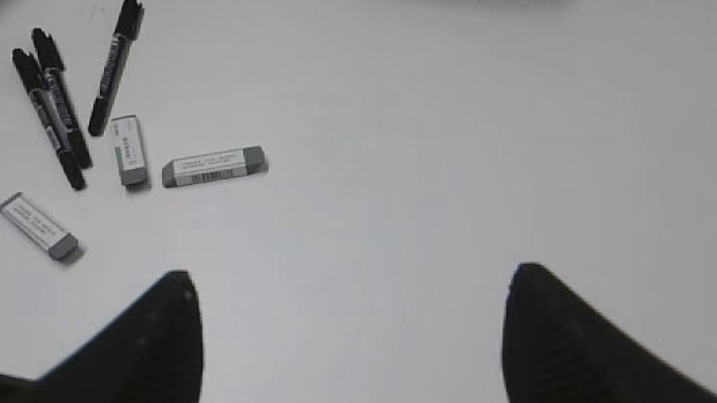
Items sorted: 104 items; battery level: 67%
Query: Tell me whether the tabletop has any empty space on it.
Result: Yes, most of the tabletop is empty.
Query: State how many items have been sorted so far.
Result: 104 items have been sorted so far.
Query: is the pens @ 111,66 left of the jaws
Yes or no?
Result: Yes
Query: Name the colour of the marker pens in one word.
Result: Black
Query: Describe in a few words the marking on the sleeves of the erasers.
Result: Small dark printed text
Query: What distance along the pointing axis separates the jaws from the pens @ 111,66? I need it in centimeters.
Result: 35.5
